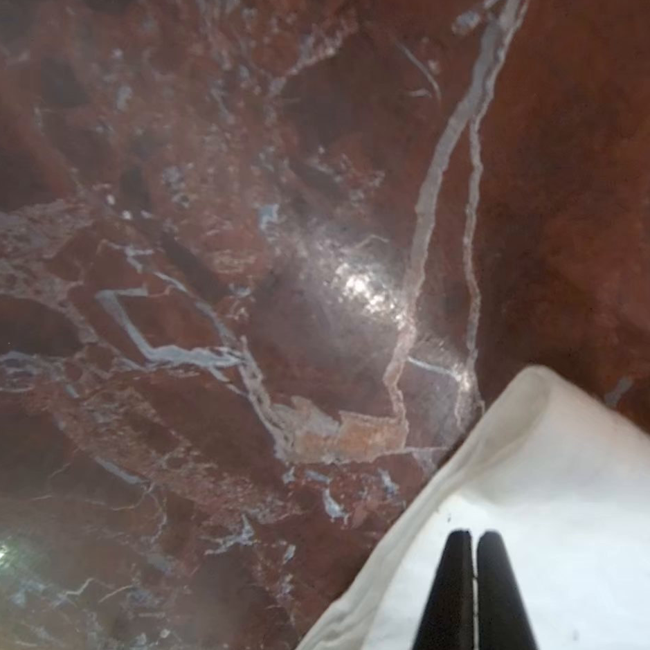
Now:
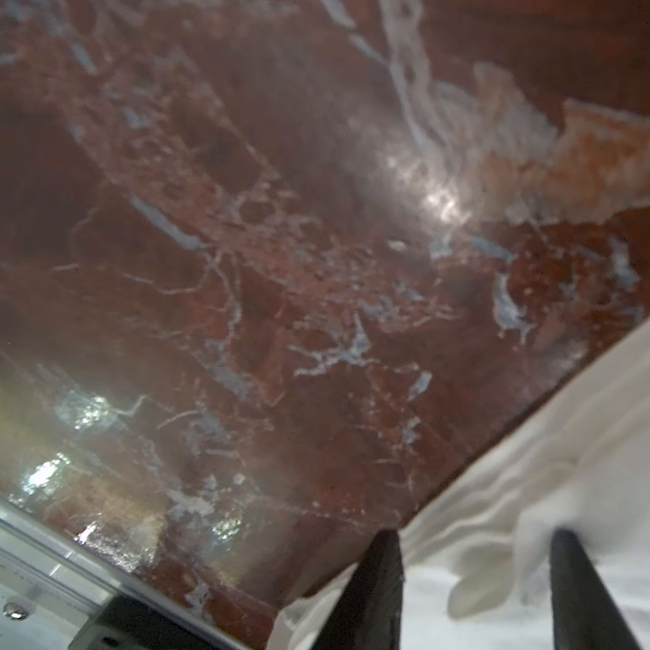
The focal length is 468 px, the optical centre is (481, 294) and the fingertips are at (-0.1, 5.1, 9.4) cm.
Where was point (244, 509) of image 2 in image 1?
out of view
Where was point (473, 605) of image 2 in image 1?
out of view
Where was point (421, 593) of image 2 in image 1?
out of view
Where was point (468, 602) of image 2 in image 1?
out of view
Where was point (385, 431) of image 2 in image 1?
[270, 586]
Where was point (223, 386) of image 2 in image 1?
[154, 566]
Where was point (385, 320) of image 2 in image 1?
[261, 516]
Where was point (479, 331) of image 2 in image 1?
[319, 519]
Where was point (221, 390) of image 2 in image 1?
[151, 569]
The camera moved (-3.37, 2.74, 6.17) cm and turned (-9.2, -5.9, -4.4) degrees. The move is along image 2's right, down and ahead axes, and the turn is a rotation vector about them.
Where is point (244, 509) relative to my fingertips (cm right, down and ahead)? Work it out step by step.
In image 1: out of view, so can't triangulate
Depth by eye ≈ 12.6 cm
Right of the camera ≈ -6.4 cm
Down from the camera ≈ 5.4 cm
Offset = (right, down, depth) - fingertips = (-6.4, 5.4, 12.6) - (-0.1, 5.1, 9.4) = (-6.3, 0.3, 3.2) cm
Between the fingers? no
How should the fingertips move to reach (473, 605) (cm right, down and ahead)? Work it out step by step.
In image 1: out of view, so can't triangulate
Depth by eye ≈ 11.4 cm
Right of the camera ≈ -0.2 cm
Down from the camera ≈ 7.1 cm
Offset = (right, down, depth) - fingertips = (-0.2, 7.1, 11.4) - (-0.1, 5.1, 9.4) = (-0.1, 2.0, 2.0) cm
Between the fingers? no
